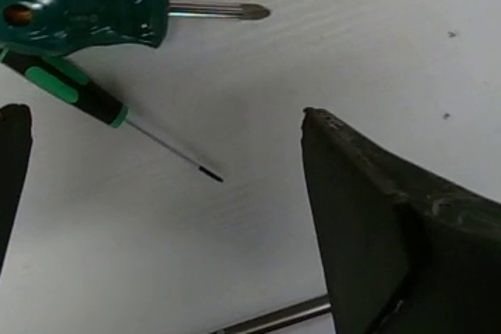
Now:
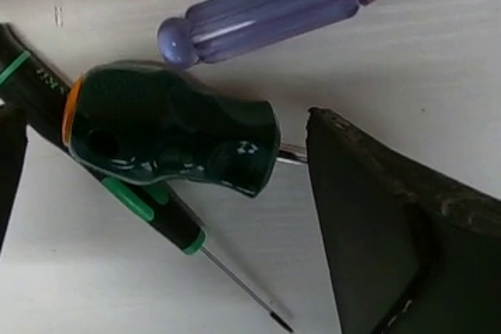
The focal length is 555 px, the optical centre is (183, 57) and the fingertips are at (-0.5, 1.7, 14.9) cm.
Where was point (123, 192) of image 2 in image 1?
[45, 79]
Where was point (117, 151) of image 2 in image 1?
[30, 21]
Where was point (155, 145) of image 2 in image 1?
[63, 11]
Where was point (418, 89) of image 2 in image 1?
out of view
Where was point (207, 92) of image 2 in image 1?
out of view
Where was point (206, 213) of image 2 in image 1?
[123, 89]
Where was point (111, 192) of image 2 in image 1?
[34, 83]
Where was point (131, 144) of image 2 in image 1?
[42, 12]
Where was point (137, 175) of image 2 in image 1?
[52, 45]
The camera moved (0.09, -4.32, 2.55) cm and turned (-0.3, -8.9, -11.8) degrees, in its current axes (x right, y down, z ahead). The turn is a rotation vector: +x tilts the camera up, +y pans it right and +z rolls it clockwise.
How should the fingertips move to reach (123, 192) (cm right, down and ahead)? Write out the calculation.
In image 1: (45, 79)
Lens distortion: small
With the camera's turn undone = (45, 79) rotated by (0.3, 8.9, 11.8) degrees = (132, 56)
Disparity in y = 56 − 192 = -136 px
Pixels from centre = 56 − 57 = -1 px
Depth = (focal length × move down − pixels from centre × move ahead) ÷ disparity = (555 × (-4.32) − (-1) × 2.55) ÷ (-136) = (-2397.6 − (-2.55)) ÷ (-136) = -2395.05 ÷ (-136) = 17.6 cm
Right of the camera = (x − centre x) × depth ÷ focal length = (123 − 183) × 17.6 ÷ 555 = -1.9 cm
Down from the camera = (y − centre y) × depth ÷ focal length = (192 − 57) × 17.6 ÷ 555 = 4.3 cm
From the fingertips = (right, down, depth) − fingertips = (-1.9, 4.3, 17.6) − (-0.5, 1.7, 14.9) = (-1.4, 2.6, 2.7) cm
Between the fingers? no
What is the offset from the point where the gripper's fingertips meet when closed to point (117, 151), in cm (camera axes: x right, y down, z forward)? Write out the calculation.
In image 1: (30, 21)
Lens distortion: small
With the camera's turn undone = (30, 21) rotated by (0.3, 8.9, 11.8) degrees = (129, -2)
Disparity in y = -2 − 151 = -153 px
Pixels from centre = -2 − 57 = -59 px
Depth = (focal length × move down − pixels from centre × move ahead) ÷ disparity = (555 × (-4.32) − (-59) × 2.55) ÷ (-153) = (-2397.6 − (-150.45)) ÷ (-153) = -2247.15 ÷ (-153) = 14.7 cm
Right of the camera = (x − centre x) × depth ÷ focal length = (117 − 183) × 14.7 ÷ 555 = -1.7 cm
Down from the camera = (y − centre y) × depth ÷ focal length = (151 − 57) × 14.7 ÷ 555 = 2.5 cm
From the fingertips = (right, down, depth) − fingertips = (-1.7, 2.5, 14.7) − (-0.5, 1.7, 14.9) = (-1.2, 0.8, -0.2) cm
Between the fingers? yes
